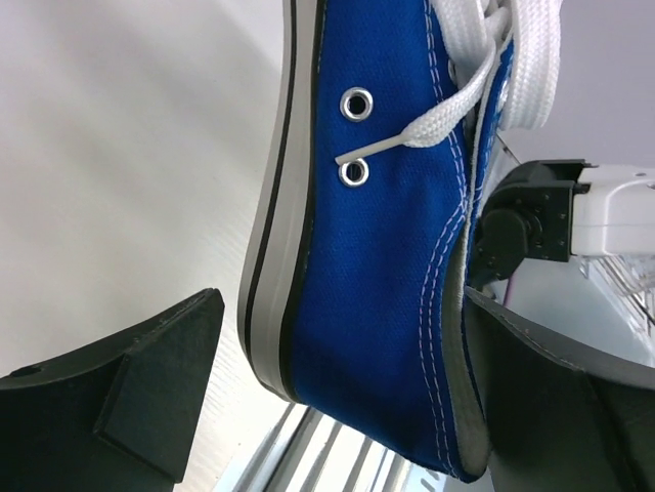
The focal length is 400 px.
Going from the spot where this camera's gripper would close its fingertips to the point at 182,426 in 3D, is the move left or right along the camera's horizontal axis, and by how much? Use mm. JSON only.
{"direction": "left", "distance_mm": 44}

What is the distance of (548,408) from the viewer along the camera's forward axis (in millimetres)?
81

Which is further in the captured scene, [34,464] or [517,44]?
[517,44]

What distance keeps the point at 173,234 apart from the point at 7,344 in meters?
0.11

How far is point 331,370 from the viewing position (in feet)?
0.38

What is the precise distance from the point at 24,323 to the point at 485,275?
1.095 feet

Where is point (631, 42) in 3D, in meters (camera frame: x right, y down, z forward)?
(0.360, -0.245, 0.476)

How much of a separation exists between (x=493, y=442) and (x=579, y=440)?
0.04 meters

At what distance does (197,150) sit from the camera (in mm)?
298

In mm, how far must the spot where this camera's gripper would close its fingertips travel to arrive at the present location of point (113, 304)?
152

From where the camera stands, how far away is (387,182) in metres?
0.11

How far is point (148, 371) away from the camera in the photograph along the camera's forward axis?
3.68 inches

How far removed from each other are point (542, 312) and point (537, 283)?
0.04 m

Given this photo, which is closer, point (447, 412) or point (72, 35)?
point (447, 412)

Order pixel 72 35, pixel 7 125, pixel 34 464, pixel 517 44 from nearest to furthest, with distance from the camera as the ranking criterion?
pixel 34 464
pixel 517 44
pixel 7 125
pixel 72 35

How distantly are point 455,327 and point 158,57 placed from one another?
1.008 ft

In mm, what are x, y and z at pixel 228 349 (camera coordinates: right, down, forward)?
(-68, 67, 262)

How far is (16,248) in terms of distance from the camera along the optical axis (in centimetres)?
21.1

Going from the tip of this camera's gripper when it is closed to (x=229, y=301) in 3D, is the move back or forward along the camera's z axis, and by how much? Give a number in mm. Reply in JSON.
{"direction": "forward", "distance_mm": 125}

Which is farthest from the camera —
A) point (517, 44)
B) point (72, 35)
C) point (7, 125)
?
point (72, 35)

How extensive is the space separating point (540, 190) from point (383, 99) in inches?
9.60

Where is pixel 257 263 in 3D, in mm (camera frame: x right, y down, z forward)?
(-24, 5, 126)

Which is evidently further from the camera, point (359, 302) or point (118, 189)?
point (118, 189)

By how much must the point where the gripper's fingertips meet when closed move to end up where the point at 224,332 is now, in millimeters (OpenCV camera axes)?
(-72, 38, 115)

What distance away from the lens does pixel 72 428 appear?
0.220ft

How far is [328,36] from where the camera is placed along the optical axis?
101 millimetres

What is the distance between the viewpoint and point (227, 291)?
0.28 metres
